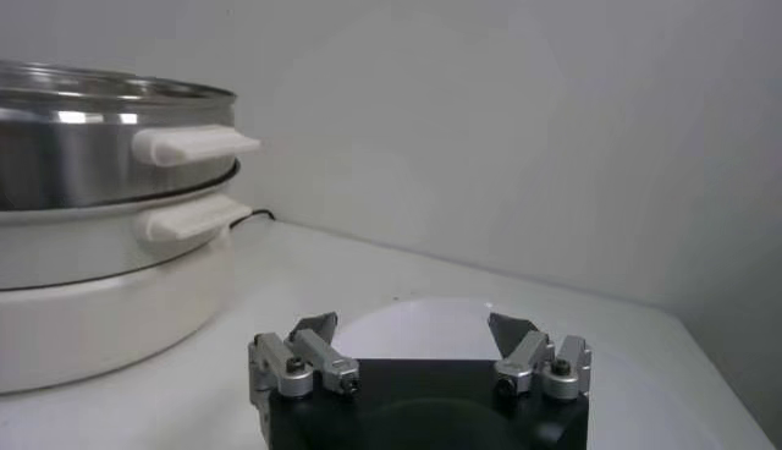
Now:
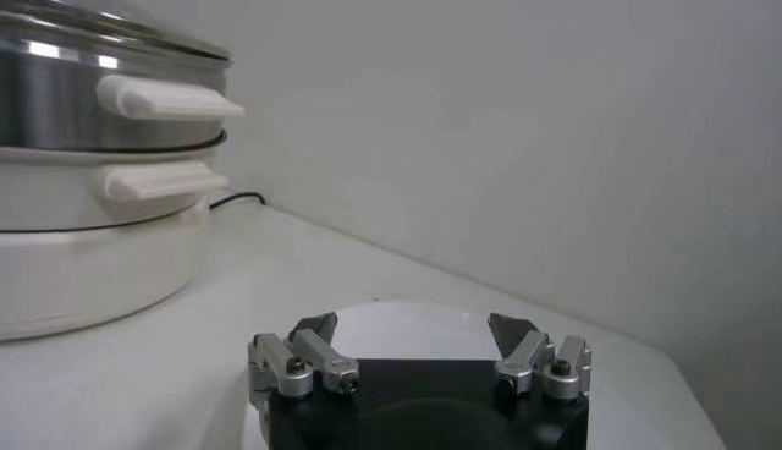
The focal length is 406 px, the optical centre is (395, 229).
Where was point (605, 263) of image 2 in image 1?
[607, 237]
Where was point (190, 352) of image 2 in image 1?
[237, 372]
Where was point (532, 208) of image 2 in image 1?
[532, 194]
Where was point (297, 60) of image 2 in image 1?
[289, 78]
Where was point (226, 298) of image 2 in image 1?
[259, 317]
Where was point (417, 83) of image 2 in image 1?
[408, 87]
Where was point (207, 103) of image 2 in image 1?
[227, 142]
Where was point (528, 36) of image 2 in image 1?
[510, 30]
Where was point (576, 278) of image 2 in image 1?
[581, 255]
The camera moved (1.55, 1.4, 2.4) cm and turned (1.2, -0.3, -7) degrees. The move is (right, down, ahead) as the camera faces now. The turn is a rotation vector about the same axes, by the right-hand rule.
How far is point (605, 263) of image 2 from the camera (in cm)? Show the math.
Same point in image 1: (607, 237)
Lens distortion: small
Corrected for the turn = (607, 237) rotated by (-1.2, 0.3, 7) degrees = (607, 272)
Parallax in y = 272 - 263 = 9 px, too small to triangulate
Depth ≈ 51.9 cm
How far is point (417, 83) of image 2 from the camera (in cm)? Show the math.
Same point in image 1: (408, 87)
Lens distortion: small
Corrected for the turn = (408, 87) rotated by (-1.2, 0.3, 7) degrees = (427, 99)
Parallax in y = 99 - 83 = 16 px
Pixels from centre = 99 - 229 = -130 px
Depth = (focal length × move down - pixels from centre × move ahead) / parallax = (406 × 1.4 - (-130) × 2.4) / 16 = (568.4 - (-312)) / 16 = 880.4 / 16 = 55.0 cm
